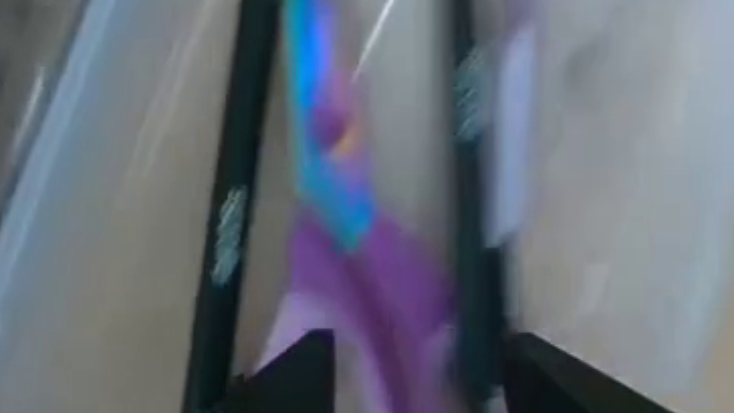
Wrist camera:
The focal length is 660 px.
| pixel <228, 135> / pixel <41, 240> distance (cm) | 5 |
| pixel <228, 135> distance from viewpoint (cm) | 15 |
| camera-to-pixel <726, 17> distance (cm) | 18 |
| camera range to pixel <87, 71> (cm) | 16 |
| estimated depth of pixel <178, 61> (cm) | 16 |
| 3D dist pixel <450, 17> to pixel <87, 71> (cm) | 9 |
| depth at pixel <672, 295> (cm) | 17 |
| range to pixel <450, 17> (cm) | 17 |
